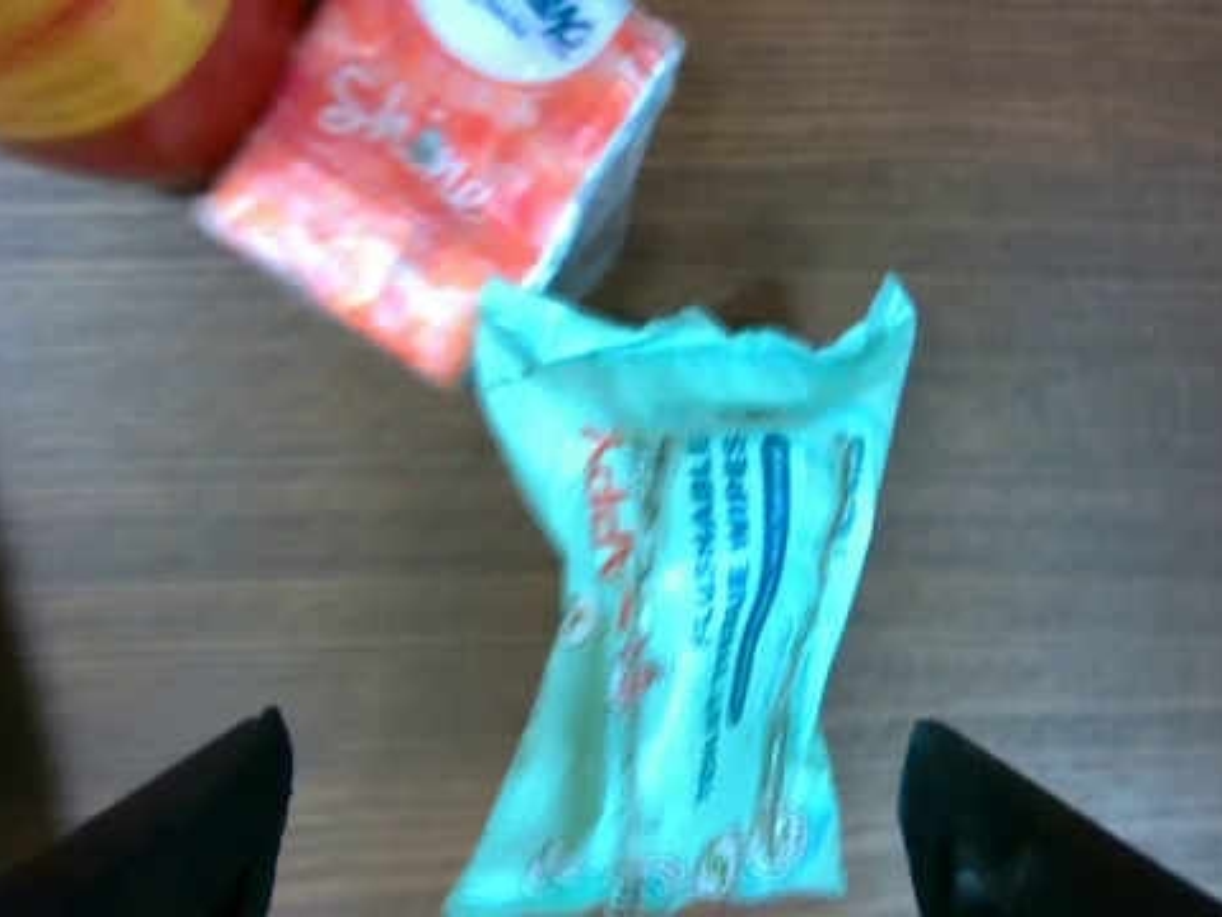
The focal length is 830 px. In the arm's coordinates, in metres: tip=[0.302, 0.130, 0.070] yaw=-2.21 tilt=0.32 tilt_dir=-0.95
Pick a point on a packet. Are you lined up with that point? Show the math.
Packet: at (431, 177)
Spot straight below the gripper: (572, 646)
Gap right in the image ≈ -0.022 m
Gap up in the image ≈ 0.075 m
Image right, in the arm's axes = (cos(yaw), sin(yaw)) = (cos(-2.21), sin(-2.21)) = (-0.597, -0.803)
Image up, in the arm's axes = (-sin(yaw), cos(yaw)) = (0.803, -0.597)
Move = gap right · image right + gap up · image up = -0.022 · (-0.597, -0.803) + 0.075 · (0.803, -0.597) = (0.073, -0.027) m
Goal = tip + move = (0.302, 0.130) + (0.073, -0.027) = (0.375, 0.103) m
Length of the move = √(0.073² + (-0.027)²) = 0.078 m
Lined up (within 0.02 m)? 0.078 ≥ 0.02, so no
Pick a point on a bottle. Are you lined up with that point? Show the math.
Bottle: at (120, 87)
Spot straight below the gripper: (572, 646)
Gap right in the image ≈ -0.062 m
Gap up in the image ≈ 0.081 m
Image right, in the arm's axes = (cos(yaw), sin(yaw)) = (cos(-2.21), sin(-2.21)) = (-0.597, -0.803)
Image up, in the arm's axes = (-sin(yaw), cos(yaw)) = (0.803, -0.597)
Move = gap right · image right + gap up · image up = -0.062 · (-0.597, -0.803) + 0.081 · (0.803, -0.597) = (0.102, 0.001) m
Goal = tip + move = (0.302, 0.130) + (0.102, 0.001) = (0.404, 0.131) m
Length of the move = √(0.102² + 0.001²) = 0.102 m
Lined up (within 0.02 m)? 0.102 ≥ 0.02, so no
